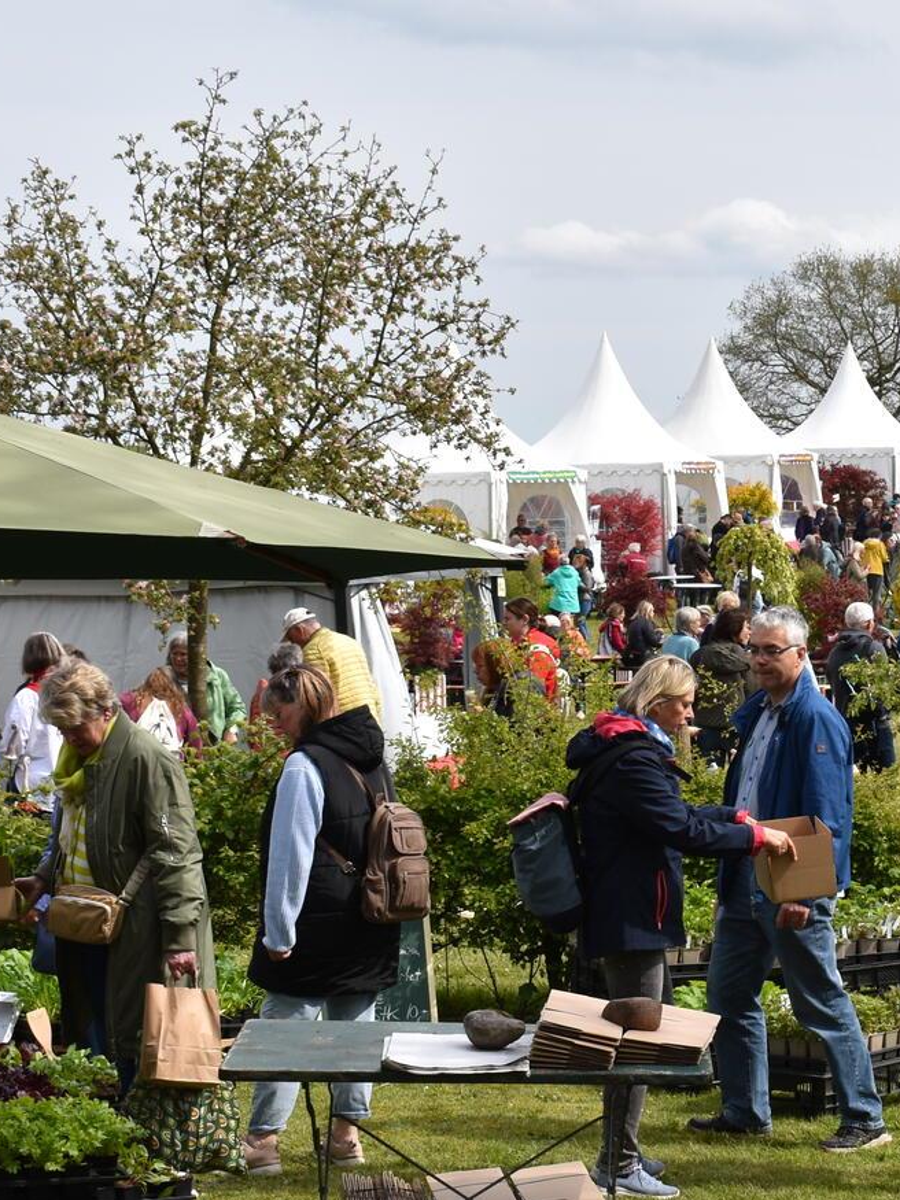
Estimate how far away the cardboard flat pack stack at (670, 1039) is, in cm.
642.6
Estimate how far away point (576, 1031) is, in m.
6.395
